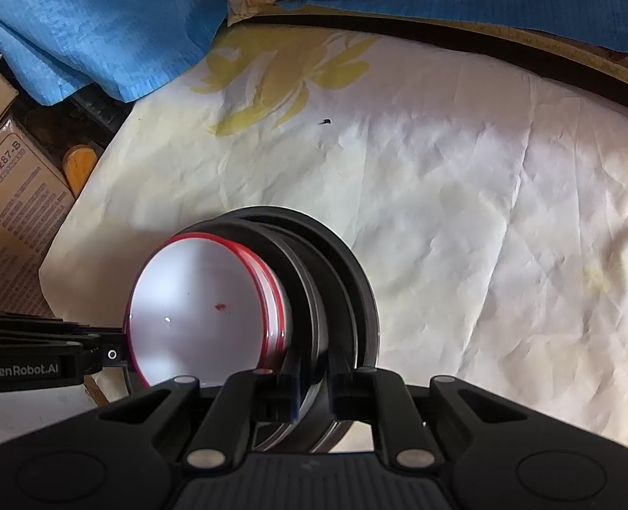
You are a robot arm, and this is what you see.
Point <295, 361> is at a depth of 135 millimeters.
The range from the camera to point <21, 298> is 357 millimeters.
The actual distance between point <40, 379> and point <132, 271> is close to 171 millimeters.
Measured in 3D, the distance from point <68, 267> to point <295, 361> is 313 millimeters.
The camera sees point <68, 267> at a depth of 316 millimeters.
